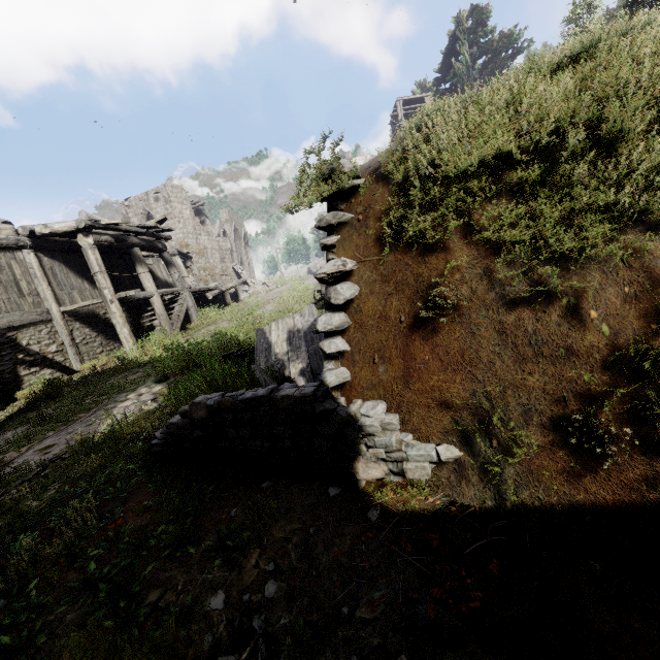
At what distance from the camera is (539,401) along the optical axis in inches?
95.2

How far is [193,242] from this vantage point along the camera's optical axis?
1114 inches

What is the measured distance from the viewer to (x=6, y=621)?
248cm

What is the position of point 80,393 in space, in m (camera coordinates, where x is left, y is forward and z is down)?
(6.07, 8.05, 1.55)

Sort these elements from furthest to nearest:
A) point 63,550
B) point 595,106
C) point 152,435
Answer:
point 152,435, point 63,550, point 595,106

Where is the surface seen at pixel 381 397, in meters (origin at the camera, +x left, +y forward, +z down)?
(-0.51, 3.27, 0.67)

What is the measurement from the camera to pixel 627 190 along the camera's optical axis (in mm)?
2240

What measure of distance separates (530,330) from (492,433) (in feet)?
2.77

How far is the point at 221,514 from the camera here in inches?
124

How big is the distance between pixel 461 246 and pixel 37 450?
7009 mm

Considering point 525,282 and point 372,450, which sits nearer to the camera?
point 525,282

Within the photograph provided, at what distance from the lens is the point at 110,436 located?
5.02 metres

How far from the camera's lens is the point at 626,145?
2.28 meters

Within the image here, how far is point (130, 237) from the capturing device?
13.1 meters

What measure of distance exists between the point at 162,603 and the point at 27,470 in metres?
3.71

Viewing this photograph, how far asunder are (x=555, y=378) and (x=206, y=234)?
31.7m

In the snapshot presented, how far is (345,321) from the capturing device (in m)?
3.31

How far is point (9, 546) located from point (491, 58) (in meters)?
41.2

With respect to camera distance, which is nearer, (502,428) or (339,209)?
(502,428)

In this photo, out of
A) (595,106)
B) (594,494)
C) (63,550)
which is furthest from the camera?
(63,550)

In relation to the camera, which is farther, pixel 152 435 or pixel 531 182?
pixel 152 435

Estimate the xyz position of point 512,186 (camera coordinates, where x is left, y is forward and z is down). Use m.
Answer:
(-1.50, 2.72, -1.19)

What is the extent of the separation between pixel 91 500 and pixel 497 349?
177 inches
